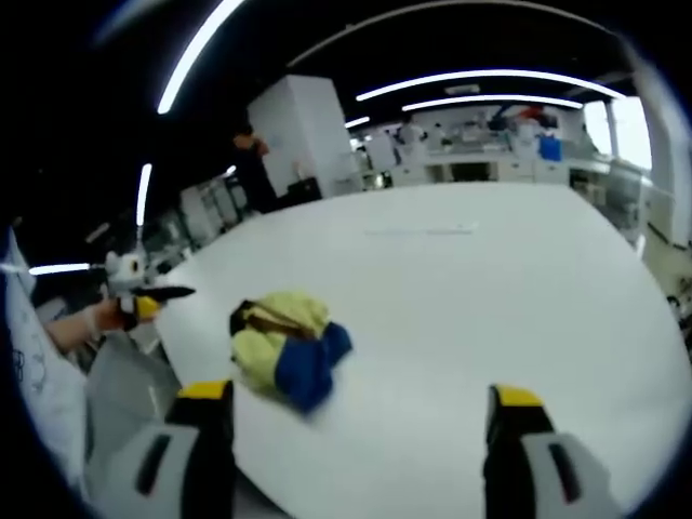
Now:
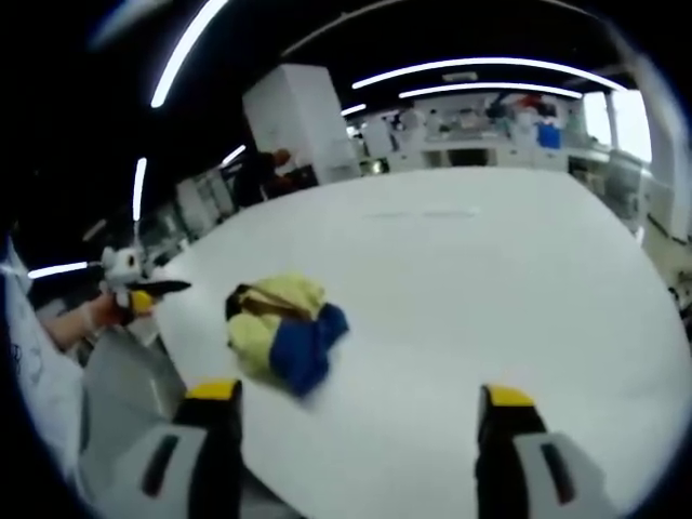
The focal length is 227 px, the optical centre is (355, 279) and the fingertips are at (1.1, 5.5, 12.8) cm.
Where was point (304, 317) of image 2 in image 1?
[309, 336]
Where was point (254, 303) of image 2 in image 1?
[259, 320]
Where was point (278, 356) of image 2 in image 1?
[283, 374]
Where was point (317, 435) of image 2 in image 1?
[320, 449]
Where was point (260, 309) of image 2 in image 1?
[264, 327]
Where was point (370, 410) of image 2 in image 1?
[373, 426]
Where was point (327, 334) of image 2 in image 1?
[331, 353]
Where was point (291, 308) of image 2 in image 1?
[296, 327]
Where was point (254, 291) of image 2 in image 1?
[259, 308]
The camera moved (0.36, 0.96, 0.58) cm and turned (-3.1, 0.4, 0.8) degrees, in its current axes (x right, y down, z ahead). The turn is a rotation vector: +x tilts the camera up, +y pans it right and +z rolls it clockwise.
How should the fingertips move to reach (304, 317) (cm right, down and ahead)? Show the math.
Match in image 1: (309, 336)
Lens distortion: small
Corrected for the turn = (309, 336) rotated by (3.1, -0.4, -0.8) degrees = (309, 324)
Shift in y = 324 − 317 = 7 px, too small to triangulate
Depth by eye ≈ 27.3 cm
Right of the camera ≈ -6.3 cm
Down from the camera ≈ 4.7 cm
From the fingertips = (right, down, depth) − fingertips = (-6.3, 4.7, 27.3) − (1.1, 5.5, 12.8) = (-7.4, -0.8, 14.5) cm
If I closed now, would that point be between the fingertips? no
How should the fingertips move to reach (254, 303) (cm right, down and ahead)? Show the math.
Match in image 1: (259, 320)
Lens distortion: small
Corrected for the turn = (259, 320) rotated by (3.1, -0.4, -0.8) degrees = (258, 309)
Shift in y = 309 − 303 = 6 px, too small to triangulate
Depth by eye ≈ 28.1 cm
Right of the camera ≈ -13.5 cm
Down from the camera ≈ 3.2 cm
From the fingertips = (right, down, depth) − fingertips = (-13.5, 3.2, 28.1) − (1.1, 5.5, 12.8) = (-14.6, -2.3, 15.3) cm
If I closed now, would that point be between the fingertips? no
